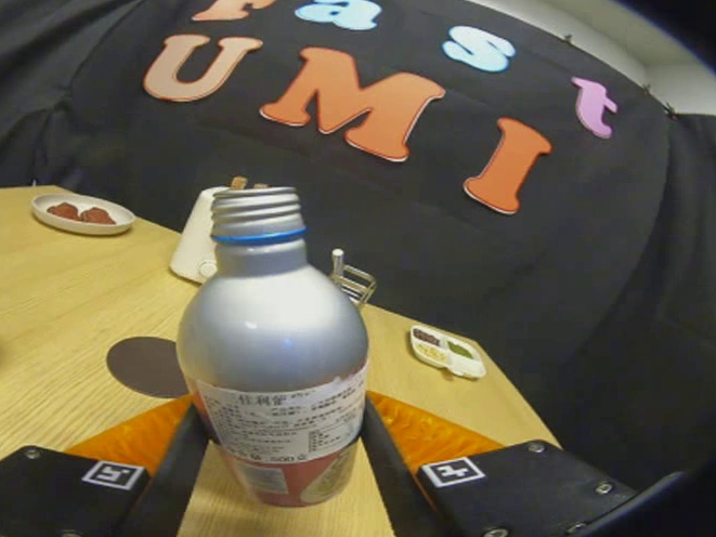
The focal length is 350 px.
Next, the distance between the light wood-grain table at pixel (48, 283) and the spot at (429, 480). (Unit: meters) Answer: 0.405 m
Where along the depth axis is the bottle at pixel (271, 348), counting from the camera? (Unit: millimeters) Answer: 93 mm
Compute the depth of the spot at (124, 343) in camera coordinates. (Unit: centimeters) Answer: 26.3 cm
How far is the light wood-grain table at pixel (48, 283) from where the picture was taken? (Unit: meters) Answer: 0.274 m
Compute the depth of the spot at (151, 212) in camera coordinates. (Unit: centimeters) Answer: 78.6 cm
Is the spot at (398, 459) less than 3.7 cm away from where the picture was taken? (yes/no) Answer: No
